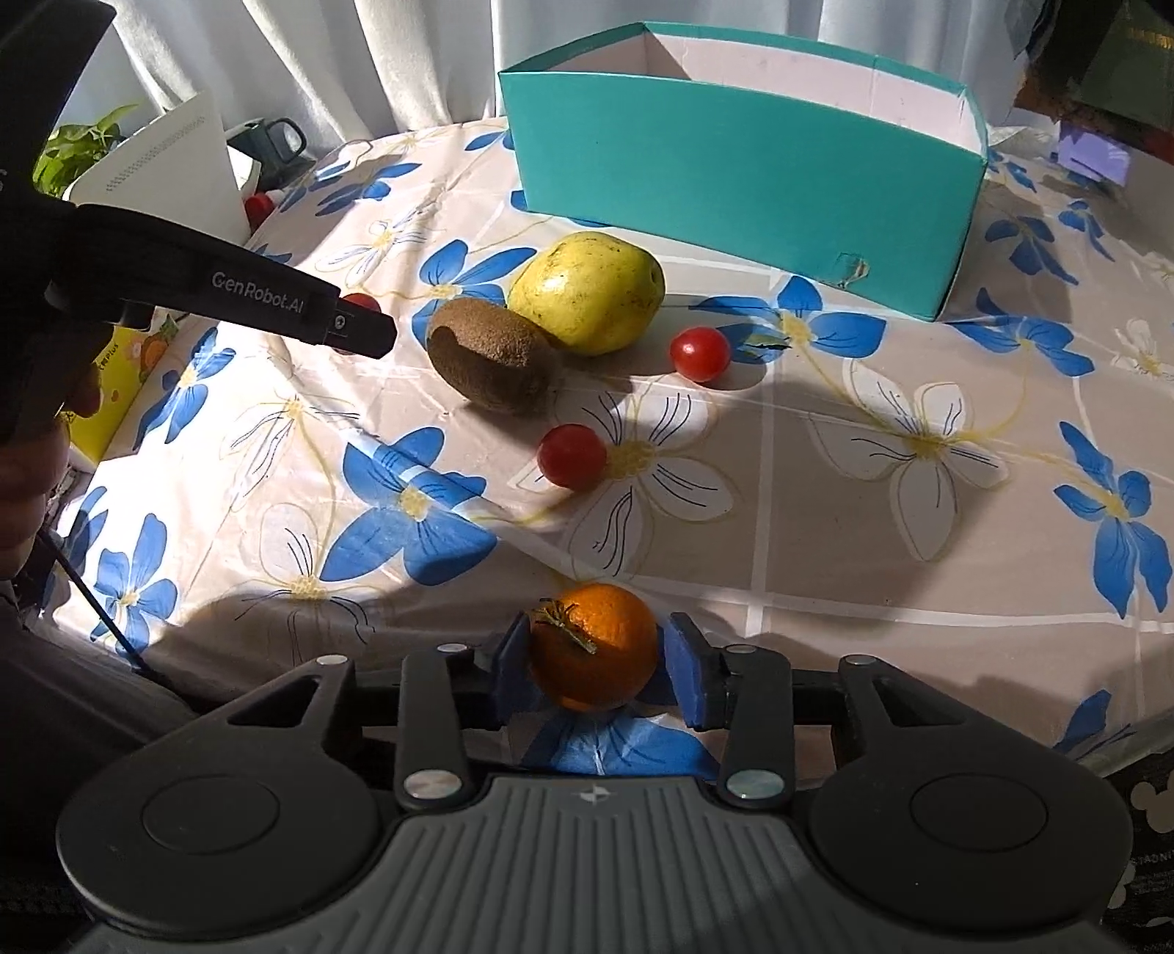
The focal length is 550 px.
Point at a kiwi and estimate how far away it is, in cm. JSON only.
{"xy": [495, 356], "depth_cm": 21.9}
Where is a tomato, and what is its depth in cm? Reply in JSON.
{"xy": [698, 352], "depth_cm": 23.6}
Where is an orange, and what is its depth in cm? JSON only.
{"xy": [593, 641], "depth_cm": 12.3}
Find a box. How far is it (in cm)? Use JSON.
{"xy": [837, 166], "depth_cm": 21.8}
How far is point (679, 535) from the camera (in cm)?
21.0
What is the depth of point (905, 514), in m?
0.202
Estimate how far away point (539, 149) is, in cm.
30.4
